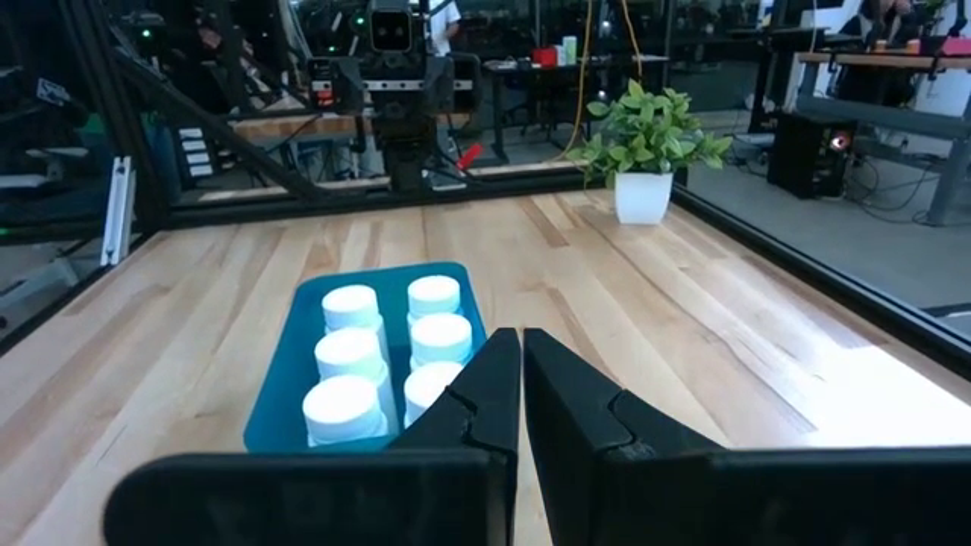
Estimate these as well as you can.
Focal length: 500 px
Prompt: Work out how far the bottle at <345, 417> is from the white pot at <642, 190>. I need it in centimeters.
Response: roughly 46.8 centimeters

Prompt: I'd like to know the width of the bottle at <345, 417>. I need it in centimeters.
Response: roughly 3.3 centimeters

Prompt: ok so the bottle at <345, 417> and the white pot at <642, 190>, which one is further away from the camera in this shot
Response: the white pot

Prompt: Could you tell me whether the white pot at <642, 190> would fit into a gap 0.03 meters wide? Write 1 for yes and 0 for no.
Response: 0

